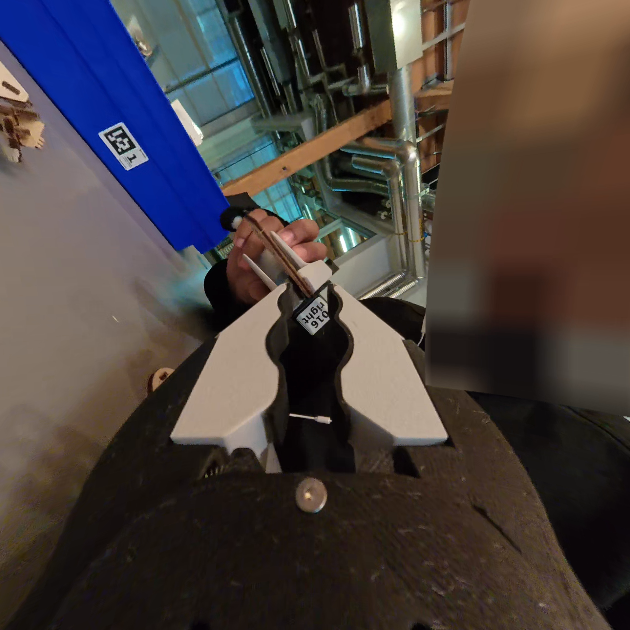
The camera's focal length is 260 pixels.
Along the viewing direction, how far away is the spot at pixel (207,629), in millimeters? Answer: Somewhere near 40 millimeters.
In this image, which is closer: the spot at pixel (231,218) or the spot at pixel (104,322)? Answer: That's the spot at pixel (104,322).
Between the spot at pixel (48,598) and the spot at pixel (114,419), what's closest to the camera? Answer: Looks like the spot at pixel (48,598).
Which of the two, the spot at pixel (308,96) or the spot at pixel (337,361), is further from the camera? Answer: The spot at pixel (308,96) is the farther one.
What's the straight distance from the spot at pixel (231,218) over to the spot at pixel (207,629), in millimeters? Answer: I get 276 millimeters.
